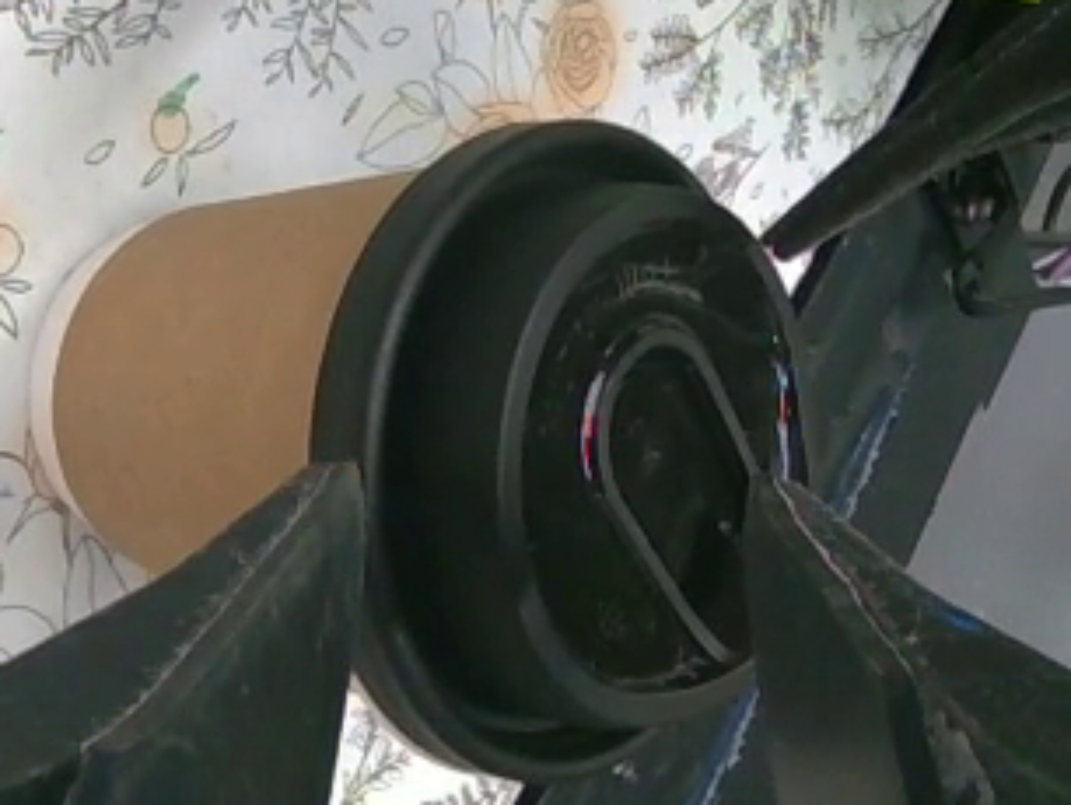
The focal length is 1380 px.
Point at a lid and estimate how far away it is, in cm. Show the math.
Pixel: (558, 379)
Endpoints: (529, 126), (588, 764)
Apparent size = √((588 - 529)² + (764 - 126)²) = 641 px
Real size ≈ 8.3 cm
Depth = focal length × real size / apparent size = 1380 × 8.3 / 641 = 17.9 cm
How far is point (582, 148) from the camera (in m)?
0.182
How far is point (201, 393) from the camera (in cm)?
18.6
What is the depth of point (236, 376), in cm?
18.0
